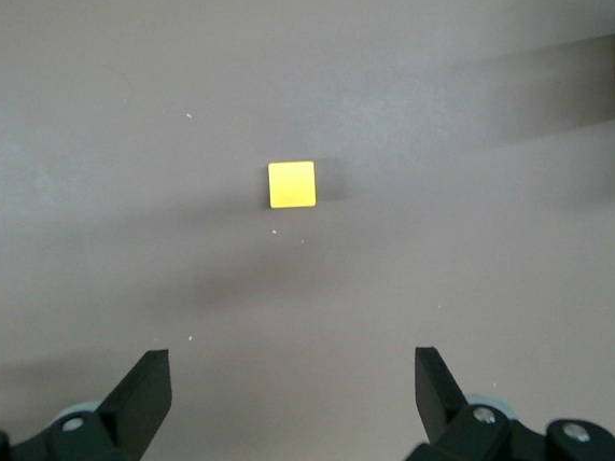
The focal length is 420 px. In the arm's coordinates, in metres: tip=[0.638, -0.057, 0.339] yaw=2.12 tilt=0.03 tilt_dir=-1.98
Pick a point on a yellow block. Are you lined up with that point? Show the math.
Yellow block: pixel (292, 178)
Spot straight below the gripper: (314, 228)
Offset right in the picture ≈ -0.022 m
Offset up in the picture ≈ 0.062 m
Picture right, in the arm's axes = (cos(yaw), sin(yaw)) = (cos(2.12), sin(2.12)) = (-0.522, 0.853)
Picture up, in the arm's axes = (-sin(yaw), cos(yaw)) = (-0.853, -0.522)
Move = offset right × picture right + offset up × picture up = -0.022 × (-0.522, 0.853) + 0.062 × (-0.853, -0.522) = (-0.041, -0.051) m
Target = tip + move = (0.638, -0.057) + (-0.041, -0.051) = (0.597, -0.108) m
Length of the move = √((-0.041)² + (-0.051)²) = 0.065 m
Lined up (within 0.02 m)? 0.065 ≥ 0.02, so no
